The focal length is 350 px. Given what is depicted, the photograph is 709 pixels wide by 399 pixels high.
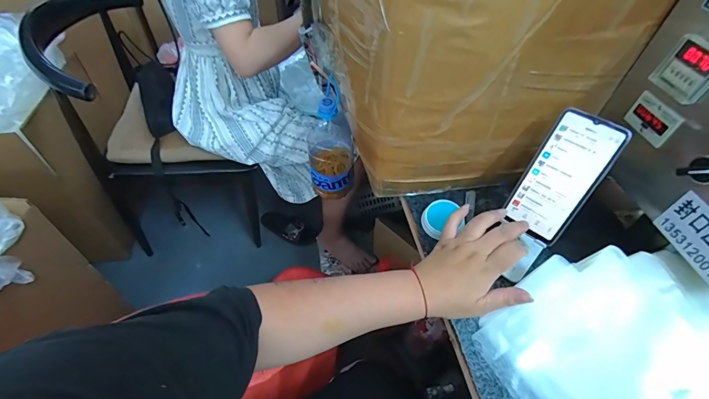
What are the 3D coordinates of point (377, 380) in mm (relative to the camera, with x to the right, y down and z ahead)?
(45, 359, 695)

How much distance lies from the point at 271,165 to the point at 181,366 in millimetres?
746

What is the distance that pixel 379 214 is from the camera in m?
1.313

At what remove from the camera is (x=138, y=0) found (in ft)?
3.398

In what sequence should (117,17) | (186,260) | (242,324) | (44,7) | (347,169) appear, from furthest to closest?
(186,260)
(117,17)
(44,7)
(347,169)
(242,324)

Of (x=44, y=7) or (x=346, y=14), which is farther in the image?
(x=44, y=7)

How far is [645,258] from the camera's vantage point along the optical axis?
0.426 meters

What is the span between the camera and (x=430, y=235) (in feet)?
1.725

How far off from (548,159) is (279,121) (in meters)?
0.676

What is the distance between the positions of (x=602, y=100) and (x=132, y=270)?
139.3cm

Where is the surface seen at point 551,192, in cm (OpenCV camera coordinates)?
(25.1, -0.9, 44.6)

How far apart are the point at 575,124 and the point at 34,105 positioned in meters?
1.152

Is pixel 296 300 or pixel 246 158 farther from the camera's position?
pixel 246 158

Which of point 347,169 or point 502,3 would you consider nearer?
point 502,3

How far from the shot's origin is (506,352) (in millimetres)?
415

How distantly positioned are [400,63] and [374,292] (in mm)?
278

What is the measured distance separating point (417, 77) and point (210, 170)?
73.1 cm

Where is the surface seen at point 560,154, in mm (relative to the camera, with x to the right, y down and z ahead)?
(256, -56, 434)

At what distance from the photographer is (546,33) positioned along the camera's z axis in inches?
14.94

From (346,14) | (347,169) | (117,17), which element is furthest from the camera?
(117,17)

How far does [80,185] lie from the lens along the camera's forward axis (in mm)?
1020

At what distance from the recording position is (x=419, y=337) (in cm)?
89.5

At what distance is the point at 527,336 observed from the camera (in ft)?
1.370
